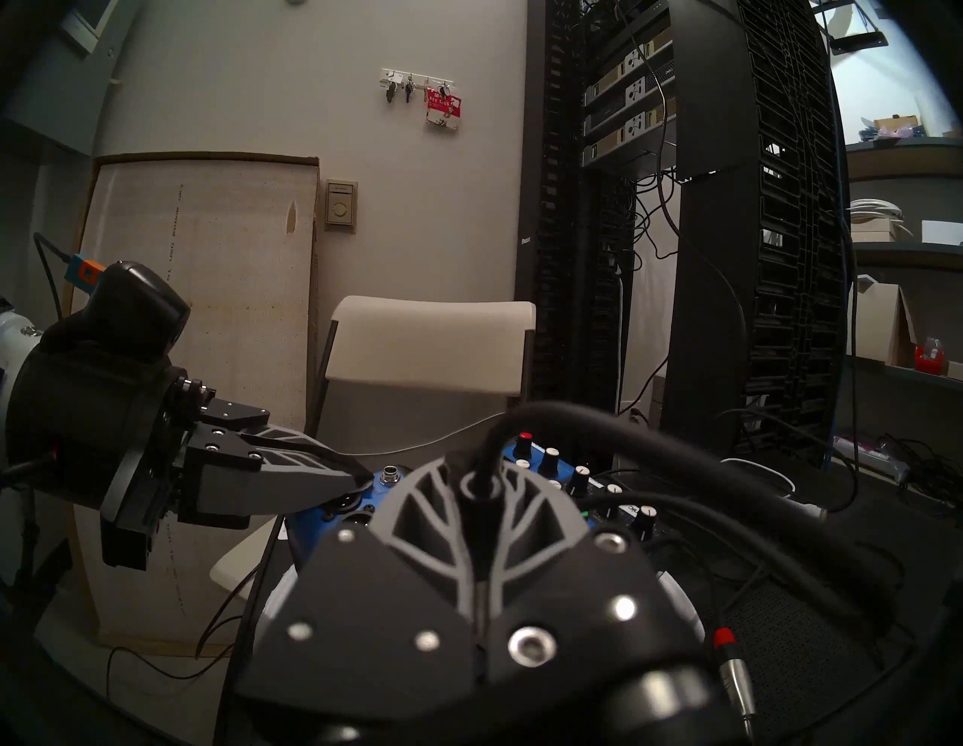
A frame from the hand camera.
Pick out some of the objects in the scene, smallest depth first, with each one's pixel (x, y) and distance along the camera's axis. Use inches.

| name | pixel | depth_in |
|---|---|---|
| blue audio mixer | [305, 528] | 6.7 |
| black server rack | [736, 96] | 16.3 |
| white folding chair | [487, 348] | 31.7 |
| cardboard box | [234, 234] | 32.2 |
| wall switch | [341, 197] | 38.2 |

